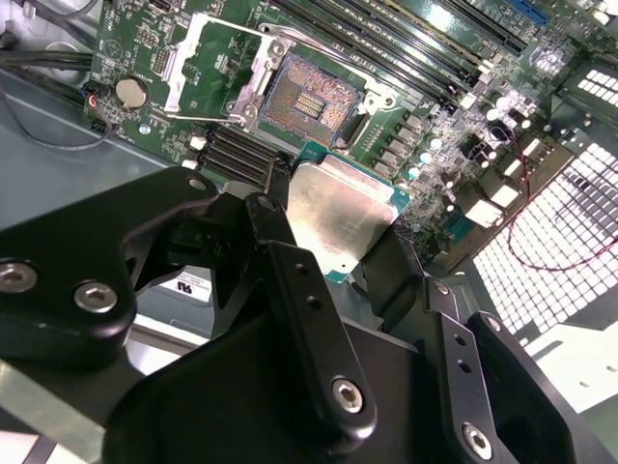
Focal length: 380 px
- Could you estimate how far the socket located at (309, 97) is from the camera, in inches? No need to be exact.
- 10in
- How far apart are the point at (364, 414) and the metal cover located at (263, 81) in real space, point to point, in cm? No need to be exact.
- 23cm
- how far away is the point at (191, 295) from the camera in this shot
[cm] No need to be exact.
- 22cm
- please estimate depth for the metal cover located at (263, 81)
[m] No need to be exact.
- 0.25m
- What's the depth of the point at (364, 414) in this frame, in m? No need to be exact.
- 0.06m
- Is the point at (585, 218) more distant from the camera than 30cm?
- no
